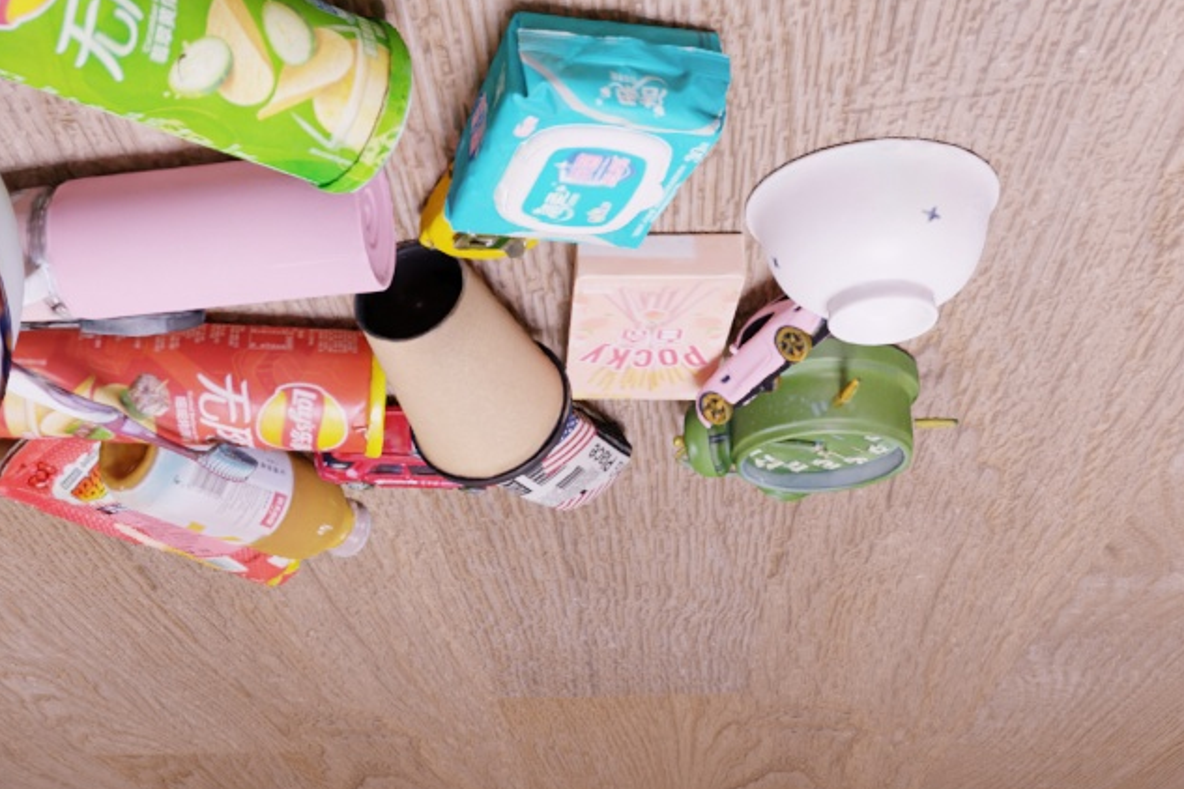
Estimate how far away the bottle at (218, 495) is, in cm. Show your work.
Edges: (98, 458), (370, 526)
Real size parallel to the image plane: about 16.9 cm
Apparent size = sqrt((370 - 98)^2 + (526 - 458)^2) = 280 px
Focal length: about 1720 px
Depth = focal length * real size / apparent size = 1720 * 16.9 / 280 = 103.8 cm
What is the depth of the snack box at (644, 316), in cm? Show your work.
Edges: (569, 313), (737, 313)
Real size parallel to the image plane: about 8.9 cm
Apparent size = 737 - 569 = 168 px
Depth = focal length * real size / apparent size = 1720 * 8.9 / 168 = 91.1 cm
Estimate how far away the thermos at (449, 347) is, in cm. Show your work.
Edges: (396, 249), (553, 434)
Real size parallel to the image plane: about 12.6 cm
Apparent size = sqrt((553 - 396)^2 + (434 - 249)^2) = 243 px
Depth = focal length * real size / apparent size = 1720 * 12.6 / 243 = 89.2 cm
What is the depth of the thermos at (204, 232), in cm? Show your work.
Edges: (26, 254), (394, 217)
Real size parallel to the image plane: about 16.7 cm
Apparent size = sqrt((394 - 26)^2 + (254 - 217)^2) = 370 px
Depth = focal length * real size / apparent size = 1720 * 16.7 / 370 = 77.6 cm
